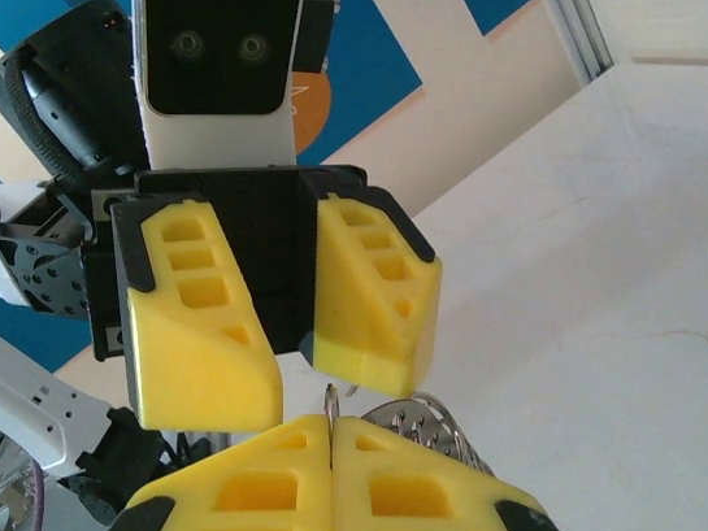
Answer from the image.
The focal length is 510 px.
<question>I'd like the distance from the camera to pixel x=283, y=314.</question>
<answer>From the lens, pixel x=283, y=314 is about 180 mm away.</answer>
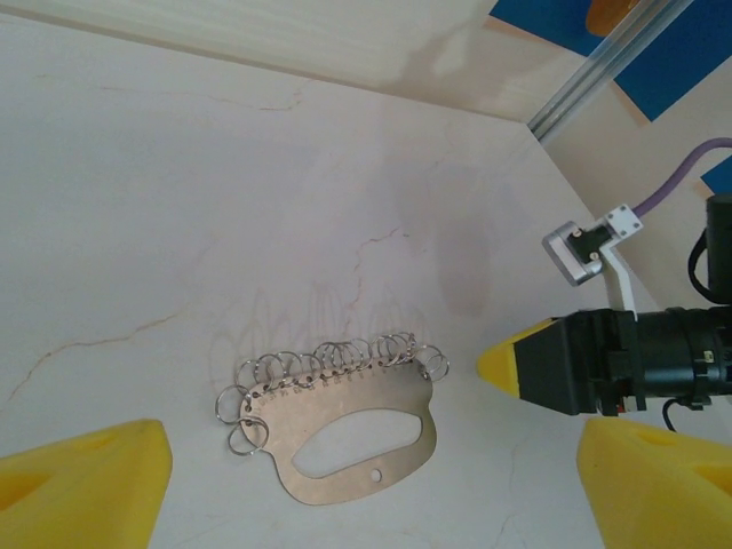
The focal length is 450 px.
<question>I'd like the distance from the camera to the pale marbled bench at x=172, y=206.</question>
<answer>From the lens, the pale marbled bench at x=172, y=206 is about 324 mm away.</answer>
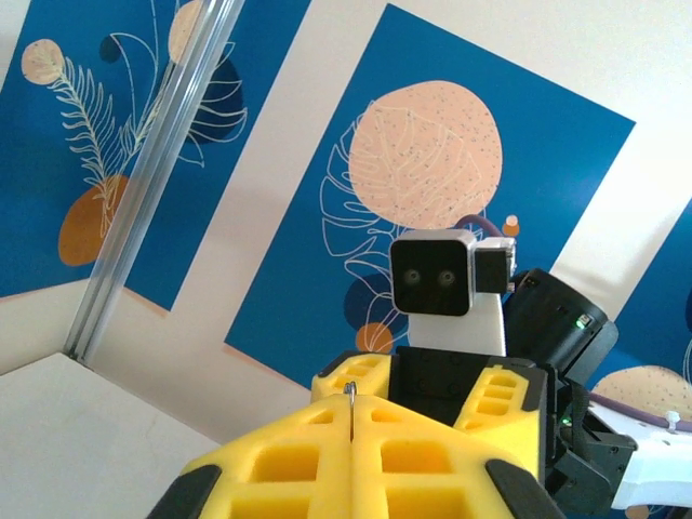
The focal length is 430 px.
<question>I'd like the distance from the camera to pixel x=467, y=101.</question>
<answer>From the lens, pixel x=467, y=101 is about 652 mm away.</answer>
